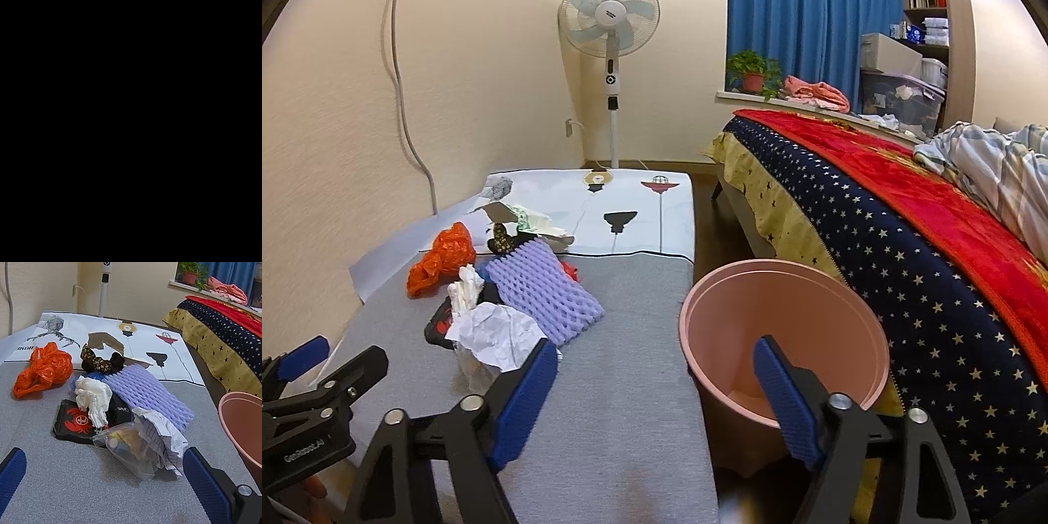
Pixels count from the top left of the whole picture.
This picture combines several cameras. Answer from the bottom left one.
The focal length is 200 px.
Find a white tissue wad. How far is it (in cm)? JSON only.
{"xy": [92, 395], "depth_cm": 26.3}
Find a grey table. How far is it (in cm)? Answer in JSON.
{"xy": [46, 492], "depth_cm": 19.0}
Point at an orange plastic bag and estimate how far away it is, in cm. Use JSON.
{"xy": [44, 369], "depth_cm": 30.0}
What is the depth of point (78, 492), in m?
0.197
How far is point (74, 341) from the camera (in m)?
0.515
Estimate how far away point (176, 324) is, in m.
1.164
